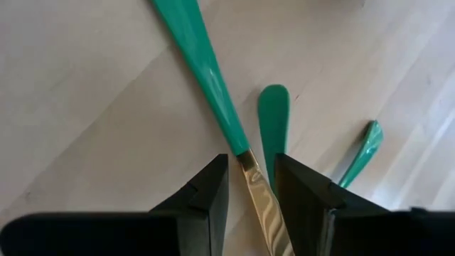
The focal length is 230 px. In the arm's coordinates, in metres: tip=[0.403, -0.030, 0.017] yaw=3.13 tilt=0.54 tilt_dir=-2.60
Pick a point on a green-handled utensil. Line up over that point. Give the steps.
Green-handled utensil: pixel (179, 11)
Where the gripper would land: (236, 160)
Offset right in the picture ≈ -0.030 m
Offset up in the picture ≈ 0.070 m
Picture right, in the arm's axes = (cos(yaw), sin(yaw)) = (cos(3.13), sin(3.13)) = (-1.000, 0.012)
Picture up, in the arm's axes = (-sin(yaw), cos(yaw)) = (-0.012, -1.000)
Move = offset right · picture right + offset up · picture up = -0.030 · (-1.000, 0.012) + 0.070 · (-0.012, -1.000) = (0.029, -0.070) m
New position = tip + move = (0.403, -0.030) + (0.029, -0.070) = (0.432, -0.100) m
Distance to move = √(0.029² + (-0.070)²) = 0.076 m
Lined up before moving (within 0.02 m)? 0.076 ≥ 0.02, so no
